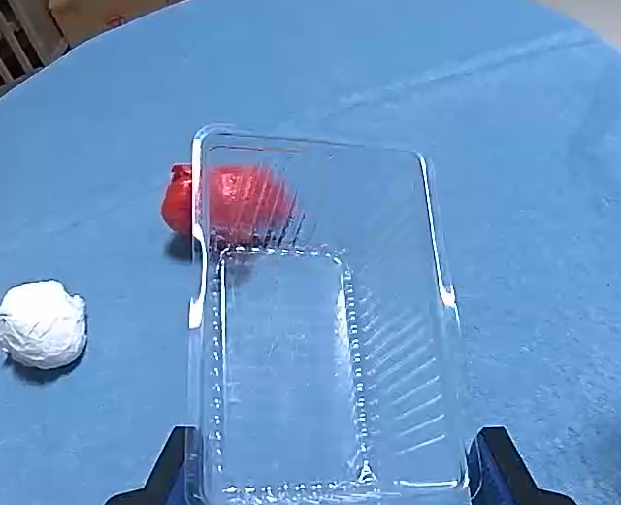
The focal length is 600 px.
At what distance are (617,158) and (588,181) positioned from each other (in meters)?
0.030

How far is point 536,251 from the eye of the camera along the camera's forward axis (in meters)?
0.308

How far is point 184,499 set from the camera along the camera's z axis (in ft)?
0.320

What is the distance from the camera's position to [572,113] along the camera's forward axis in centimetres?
37.7

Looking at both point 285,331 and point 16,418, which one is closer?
point 285,331

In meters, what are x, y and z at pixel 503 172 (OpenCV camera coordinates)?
(0.120, -0.051, 0.357)

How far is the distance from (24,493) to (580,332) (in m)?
0.313

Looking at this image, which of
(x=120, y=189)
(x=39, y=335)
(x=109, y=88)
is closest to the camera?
(x=39, y=335)

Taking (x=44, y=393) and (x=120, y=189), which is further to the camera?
(x=120, y=189)

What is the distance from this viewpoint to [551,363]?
0.261m

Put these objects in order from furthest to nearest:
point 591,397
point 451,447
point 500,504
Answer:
point 591,397 > point 451,447 > point 500,504

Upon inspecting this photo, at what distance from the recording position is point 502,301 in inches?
11.54

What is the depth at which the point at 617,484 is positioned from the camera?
0.212m

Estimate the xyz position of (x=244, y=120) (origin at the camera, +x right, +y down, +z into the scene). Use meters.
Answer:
(-0.055, -0.108, 0.480)

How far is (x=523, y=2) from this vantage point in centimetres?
51.2

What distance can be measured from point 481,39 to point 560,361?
12.64 inches

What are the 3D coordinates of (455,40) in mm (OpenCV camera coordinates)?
(124, -186, 486)

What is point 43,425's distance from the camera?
1.060 ft

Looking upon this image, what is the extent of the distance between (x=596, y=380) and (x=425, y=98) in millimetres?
258

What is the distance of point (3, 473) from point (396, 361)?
11.07 inches

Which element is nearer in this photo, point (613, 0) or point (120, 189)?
point (120, 189)

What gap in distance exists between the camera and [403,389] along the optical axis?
14.2 centimetres

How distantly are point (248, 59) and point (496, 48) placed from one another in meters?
0.237
